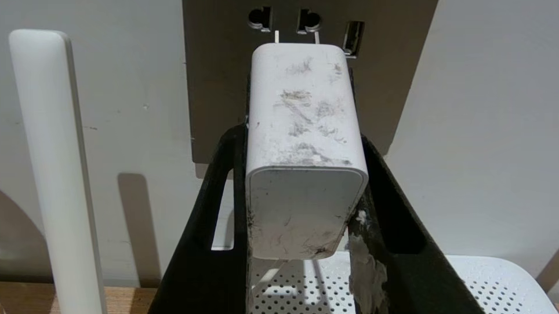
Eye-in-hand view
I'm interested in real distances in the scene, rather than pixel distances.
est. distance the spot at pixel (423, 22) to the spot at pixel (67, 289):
145 millimeters
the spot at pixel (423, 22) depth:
130 millimeters
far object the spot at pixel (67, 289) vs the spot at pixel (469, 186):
the spot at pixel (469, 186)
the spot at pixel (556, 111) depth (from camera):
164 millimeters
